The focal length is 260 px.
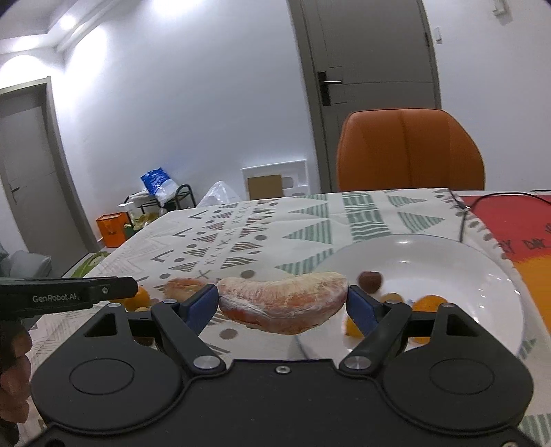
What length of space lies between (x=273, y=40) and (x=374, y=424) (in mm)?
1793

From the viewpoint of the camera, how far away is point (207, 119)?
166.3cm

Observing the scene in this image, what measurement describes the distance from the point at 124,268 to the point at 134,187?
6.592 feet

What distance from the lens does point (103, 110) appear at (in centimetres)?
173.9

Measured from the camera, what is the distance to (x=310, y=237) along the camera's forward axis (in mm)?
372

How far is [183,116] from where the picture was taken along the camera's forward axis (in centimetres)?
167.5

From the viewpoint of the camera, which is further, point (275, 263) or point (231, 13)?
point (231, 13)

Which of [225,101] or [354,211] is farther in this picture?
[225,101]

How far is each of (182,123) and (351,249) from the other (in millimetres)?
1838

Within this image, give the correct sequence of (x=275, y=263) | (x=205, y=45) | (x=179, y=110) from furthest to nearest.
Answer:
(x=179, y=110) → (x=205, y=45) → (x=275, y=263)

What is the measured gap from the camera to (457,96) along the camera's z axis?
106.3cm

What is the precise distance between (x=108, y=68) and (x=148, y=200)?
1.31 meters

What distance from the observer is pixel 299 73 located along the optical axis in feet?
4.64

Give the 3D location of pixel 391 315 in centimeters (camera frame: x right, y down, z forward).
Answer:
(3.8, 3.1, 8.2)

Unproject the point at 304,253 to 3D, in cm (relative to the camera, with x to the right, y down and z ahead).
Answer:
(2.8, 3.4, 33.9)

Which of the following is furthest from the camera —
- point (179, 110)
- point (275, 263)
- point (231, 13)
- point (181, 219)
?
point (179, 110)

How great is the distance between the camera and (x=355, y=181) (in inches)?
25.82

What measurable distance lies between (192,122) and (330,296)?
6.186 feet

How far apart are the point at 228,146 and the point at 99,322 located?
1.80 metres

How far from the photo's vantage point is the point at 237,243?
396 millimetres

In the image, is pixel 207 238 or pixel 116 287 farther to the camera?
pixel 207 238

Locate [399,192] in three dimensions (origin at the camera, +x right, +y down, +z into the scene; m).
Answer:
(0.230, -0.070, 0.470)

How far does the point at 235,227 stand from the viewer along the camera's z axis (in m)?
0.45
